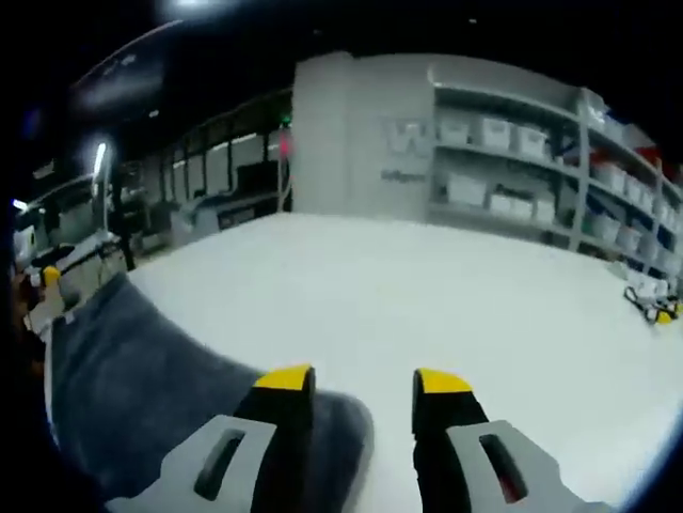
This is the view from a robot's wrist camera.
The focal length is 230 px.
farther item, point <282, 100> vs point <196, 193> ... point <282, 100>
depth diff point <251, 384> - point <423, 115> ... -1.81 m
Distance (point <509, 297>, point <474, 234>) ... 0.47 m
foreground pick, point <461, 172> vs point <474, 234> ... point <474, 234>
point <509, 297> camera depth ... 0.34 m
